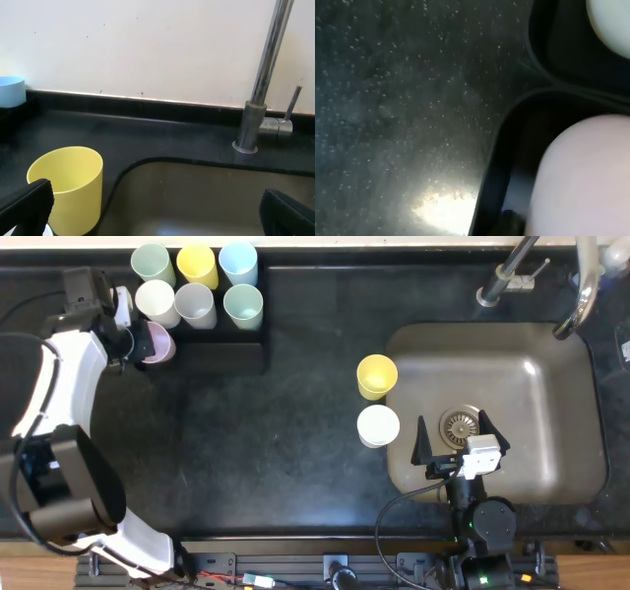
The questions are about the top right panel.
How far into the scene is point (441,59), counting from the camera? Roughly is fine. Reply in plain English. -> Roughly 16 centimetres.
How far does the black plastic cup tray near (503,177) lie from the point of view of this shot? Roughly is fine. Reply in plain English. -> Its depth is about 15 centimetres.
Point (479,82) is how far from the camera? Roughly is fine. Reply in plain English. -> I'd say 16 centimetres.
Which is further off, point (539,44) or point (343,177)? Reply in plain English. -> Point (343,177) is the farther one.
In three-dimensional space, how far apart are point (479,82) and the black plastic cup tray near (503,177)? Roughly is fine. Reply in plain English. -> Around 5 centimetres.
